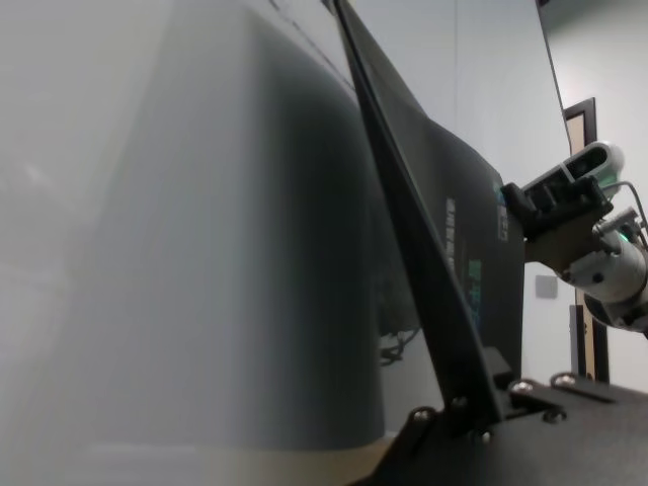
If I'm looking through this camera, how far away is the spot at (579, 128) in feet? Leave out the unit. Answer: 8.1
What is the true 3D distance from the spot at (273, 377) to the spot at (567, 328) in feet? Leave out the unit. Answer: 4.0
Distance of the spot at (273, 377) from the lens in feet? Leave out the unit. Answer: 0.7
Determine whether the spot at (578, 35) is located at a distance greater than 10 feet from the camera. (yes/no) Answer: no
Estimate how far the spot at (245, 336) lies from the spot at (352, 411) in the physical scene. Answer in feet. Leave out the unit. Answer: 0.3
